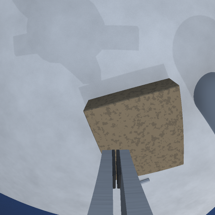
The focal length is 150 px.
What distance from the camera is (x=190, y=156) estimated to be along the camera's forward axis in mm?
203

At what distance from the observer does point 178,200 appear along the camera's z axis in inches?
10.14

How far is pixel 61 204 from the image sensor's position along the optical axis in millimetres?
285

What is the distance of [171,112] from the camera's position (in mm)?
140

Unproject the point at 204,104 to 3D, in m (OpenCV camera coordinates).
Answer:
(0.100, -0.003, 0.130)

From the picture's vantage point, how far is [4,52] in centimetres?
15.4

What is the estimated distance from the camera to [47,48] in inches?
5.95

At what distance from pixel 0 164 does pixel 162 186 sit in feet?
1.08

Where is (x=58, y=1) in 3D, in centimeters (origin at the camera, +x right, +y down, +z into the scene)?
(-5.4, -11.7, 12.8)

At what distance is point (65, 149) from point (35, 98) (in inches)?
3.38

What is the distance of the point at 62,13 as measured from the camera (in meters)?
0.13

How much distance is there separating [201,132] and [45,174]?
0.894ft

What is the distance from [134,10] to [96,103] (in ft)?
0.35

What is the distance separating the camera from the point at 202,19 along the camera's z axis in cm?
12.5

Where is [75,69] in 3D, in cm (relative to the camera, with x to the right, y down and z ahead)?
(-3.6, -4.3, 16.0)

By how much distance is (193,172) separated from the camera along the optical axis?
0.22 m
